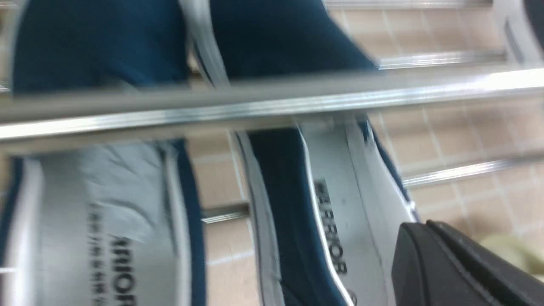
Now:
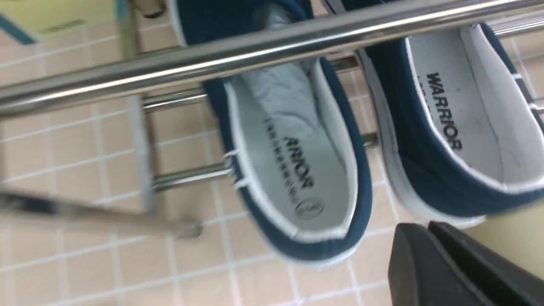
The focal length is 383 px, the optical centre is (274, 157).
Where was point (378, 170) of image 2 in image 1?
[243, 240]
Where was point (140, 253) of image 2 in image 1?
out of view
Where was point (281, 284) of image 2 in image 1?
out of view
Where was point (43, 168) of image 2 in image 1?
out of view
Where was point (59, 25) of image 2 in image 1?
out of view
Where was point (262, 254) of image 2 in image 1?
out of view
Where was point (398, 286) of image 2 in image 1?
on the gripper
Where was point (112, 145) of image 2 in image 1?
out of view
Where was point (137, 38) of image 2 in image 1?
out of view
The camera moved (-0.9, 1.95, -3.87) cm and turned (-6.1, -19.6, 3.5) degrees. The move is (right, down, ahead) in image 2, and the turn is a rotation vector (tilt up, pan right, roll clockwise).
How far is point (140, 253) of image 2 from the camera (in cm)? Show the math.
Match in image 1: out of view, so can't triangulate
Estimated depth ≈ 32.5 cm
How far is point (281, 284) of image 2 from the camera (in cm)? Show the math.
Match in image 1: out of view, so can't triangulate
Estimated depth ≈ 31.0 cm
